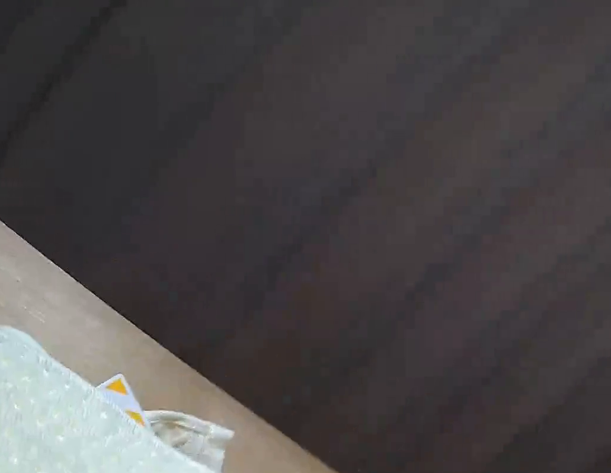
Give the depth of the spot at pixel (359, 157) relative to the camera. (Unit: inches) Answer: About 38.2 in
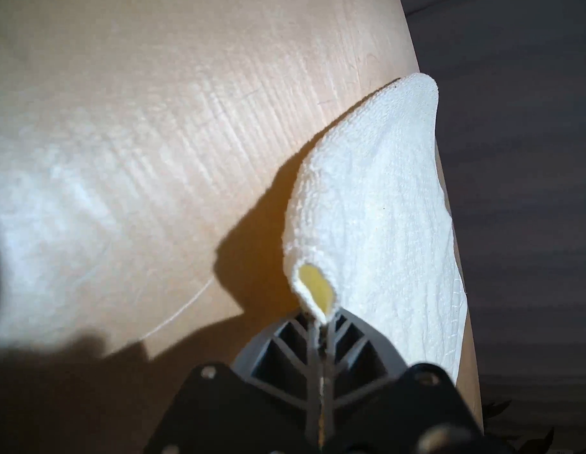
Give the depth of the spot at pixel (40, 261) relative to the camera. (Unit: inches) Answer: About 2.6 in
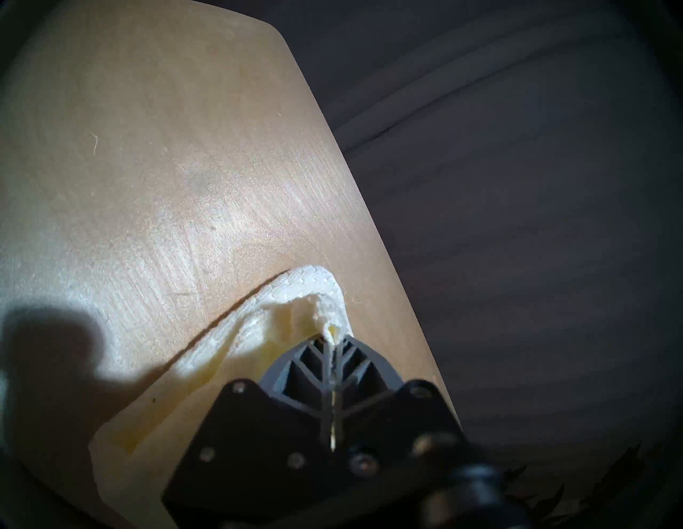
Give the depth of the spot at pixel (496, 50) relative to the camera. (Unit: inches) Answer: About 21.4 in
